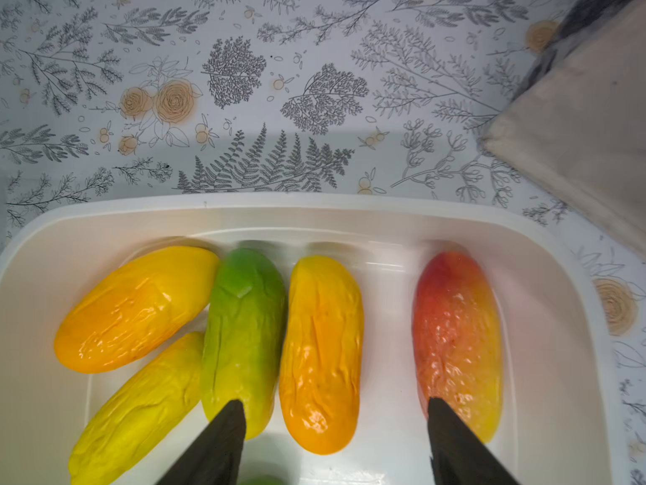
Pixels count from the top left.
Starting from the centre of the picture, which direction leads toward the white tray at (30, 402), right or left?
=> Left.
Would a gripper entering from the right border of the photo reach the white tray at (30, 402) sooner than one entering from the left border?
=> No.
